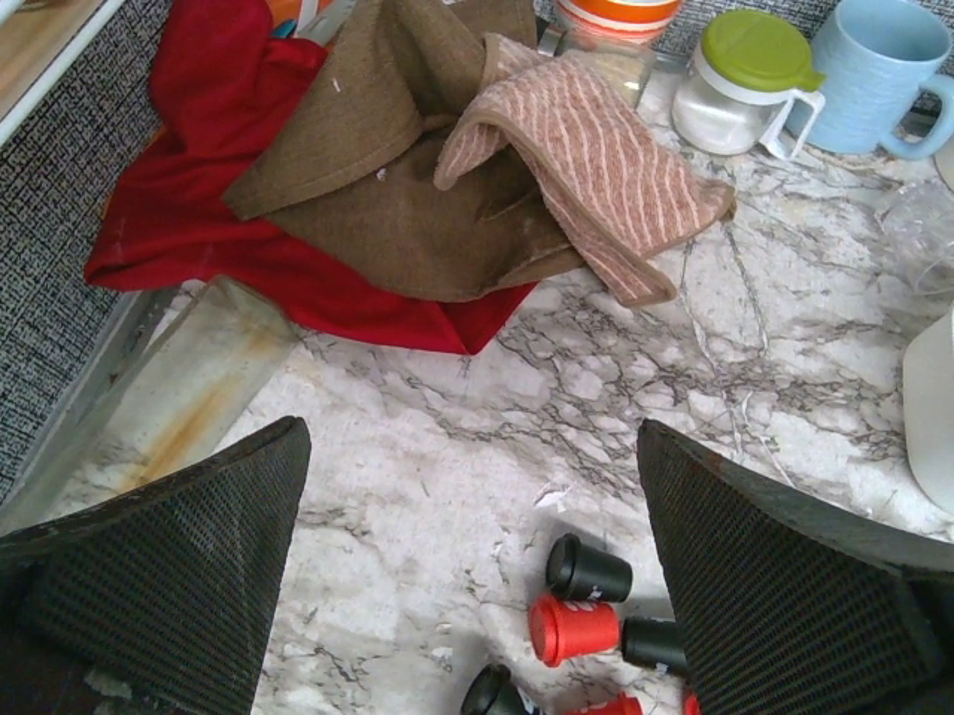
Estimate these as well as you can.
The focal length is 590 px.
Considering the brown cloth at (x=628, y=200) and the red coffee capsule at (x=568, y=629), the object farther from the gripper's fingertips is the brown cloth.
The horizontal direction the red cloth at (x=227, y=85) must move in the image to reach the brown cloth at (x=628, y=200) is right.
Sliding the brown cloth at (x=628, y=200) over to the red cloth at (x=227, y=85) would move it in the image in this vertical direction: up.
